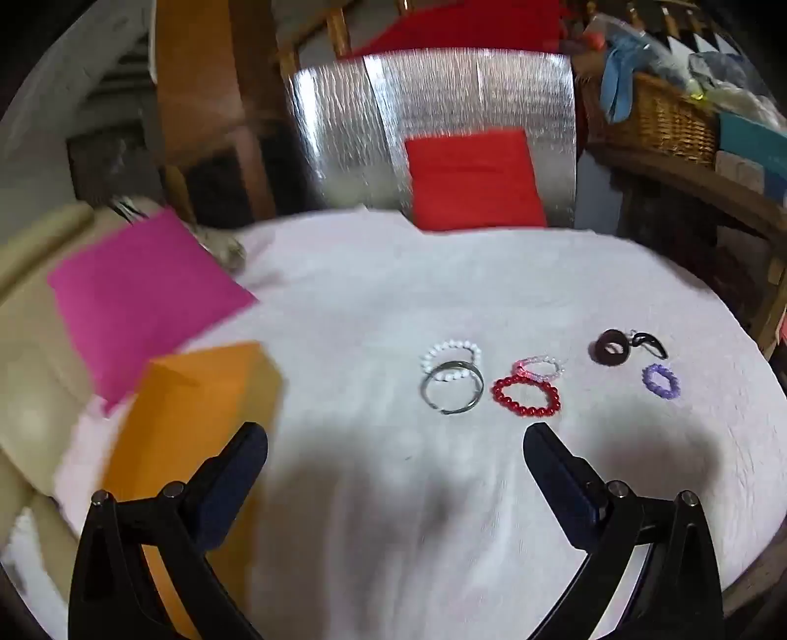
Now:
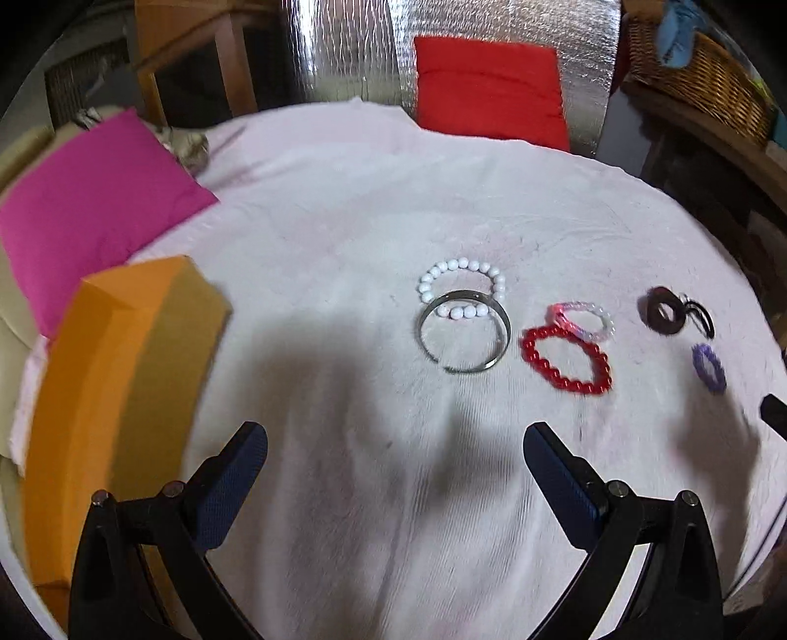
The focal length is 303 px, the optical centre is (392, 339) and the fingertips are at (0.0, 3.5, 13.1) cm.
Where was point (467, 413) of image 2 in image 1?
[456, 438]
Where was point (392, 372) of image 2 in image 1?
[406, 419]
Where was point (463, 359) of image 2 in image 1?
[453, 404]
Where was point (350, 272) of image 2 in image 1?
[373, 357]
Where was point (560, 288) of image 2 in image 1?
[523, 349]
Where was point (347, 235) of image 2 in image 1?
[368, 330]
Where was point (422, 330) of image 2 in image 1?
[425, 390]
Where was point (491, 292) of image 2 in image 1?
[471, 360]
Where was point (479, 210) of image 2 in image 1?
[465, 301]
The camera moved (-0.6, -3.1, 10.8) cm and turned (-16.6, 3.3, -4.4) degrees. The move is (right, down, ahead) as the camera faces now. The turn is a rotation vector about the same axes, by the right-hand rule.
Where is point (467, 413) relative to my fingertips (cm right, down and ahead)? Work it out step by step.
In image 1: (456, 438)
Lens distortion: small
Without the rotation = (456, 438) rotated by (16.6, -3.3, 4.4) degrees = (431, 350)
Parallax in y = 350 − 413 = -63 px
Pixels from centre = 350 − 339 = 11 px
Depth = (focal length × move down − pixels from centre × move ahead) / parallax = (303 × (-3.1) − 11 × 10.8) / (-63) = (-939.3 − 118.8) / (-63) = -1058.1 / (-63) = 16.8 cm
Right of the camera ≈ 4.3 cm
Down from the camera ≈ 4.3 cm
From the fingertips = (right, down, depth) − fingertips = (4.3, 4.3, 16.8) − (0.0, 3.5, 13.1) = (4.3, 0.8, 3.7) cm
If I closed now, would that point be between the fingertips? no
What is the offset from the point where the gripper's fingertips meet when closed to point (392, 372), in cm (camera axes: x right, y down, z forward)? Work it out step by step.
In image 1: (406, 419)
Lens distortion: small
Without the rotation = (406, 419) rotated by (16.6, -3.3, 4.4) degrees = (386, 330)
Parallax in y = 330 − 372 = -42 px
Pixels from centre = 330 − 339 = -9 px
Depth = (focal length × move down − pixels from centre × move ahead) / parallax = (303 × (-3.1) − (-9) × 10.8) / (-42) = (-939.3 − (-97.2)) / (-42) = -842.1 / (-42) = 20.1 cm
Right of the camera = (x − centre x) × depth / focal length = (392 − 392) × 20.1 / 303 = 0.0 cm
Down from the camera = (y − centre y) × depth / focal length = (372 − 339) × 20.1 / 303 = 2.2 cm
From the fingertips = (right, down, depth) − fingertips = (0.0, 2.2, 20.1) − (0.0, 3.5, 13.1) = (0.0, -1.3, 7.0) cm
If I closed now, would that point be between the fingertips? no
